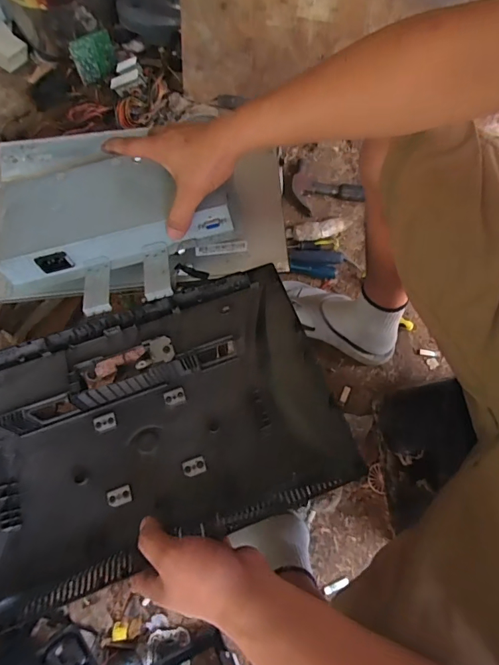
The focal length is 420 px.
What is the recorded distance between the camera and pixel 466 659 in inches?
12.19

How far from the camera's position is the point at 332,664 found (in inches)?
11.30

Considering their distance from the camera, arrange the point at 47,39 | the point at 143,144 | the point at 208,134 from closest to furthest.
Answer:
1. the point at 208,134
2. the point at 143,144
3. the point at 47,39

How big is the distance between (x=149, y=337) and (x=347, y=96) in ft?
0.982

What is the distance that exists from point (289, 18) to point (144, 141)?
64.2 centimetres

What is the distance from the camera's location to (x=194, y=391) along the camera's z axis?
469 mm

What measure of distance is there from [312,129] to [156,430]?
1.090 feet

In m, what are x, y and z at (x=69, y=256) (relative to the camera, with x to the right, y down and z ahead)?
(-0.188, -0.082, 0.449)

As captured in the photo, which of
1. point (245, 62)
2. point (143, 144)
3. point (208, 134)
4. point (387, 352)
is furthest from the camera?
point (245, 62)

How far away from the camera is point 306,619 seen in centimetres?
31.1

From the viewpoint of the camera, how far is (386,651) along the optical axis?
297mm

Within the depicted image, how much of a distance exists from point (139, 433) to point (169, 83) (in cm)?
97.1

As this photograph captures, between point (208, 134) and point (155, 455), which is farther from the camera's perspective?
point (155, 455)

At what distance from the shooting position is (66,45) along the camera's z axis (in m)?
1.051

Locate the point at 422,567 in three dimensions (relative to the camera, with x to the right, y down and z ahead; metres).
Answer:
(0.143, 0.192, 0.360)

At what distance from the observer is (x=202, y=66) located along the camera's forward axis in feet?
3.181

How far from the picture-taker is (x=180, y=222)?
421mm

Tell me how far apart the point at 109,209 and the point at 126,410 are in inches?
8.46

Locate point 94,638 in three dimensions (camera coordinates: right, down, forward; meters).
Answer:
(-0.238, 0.471, 0.713)

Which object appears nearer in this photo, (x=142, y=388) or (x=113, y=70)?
(x=142, y=388)

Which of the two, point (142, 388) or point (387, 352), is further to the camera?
point (387, 352)

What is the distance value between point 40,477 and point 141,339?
16.4 cm

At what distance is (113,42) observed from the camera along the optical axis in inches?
42.98
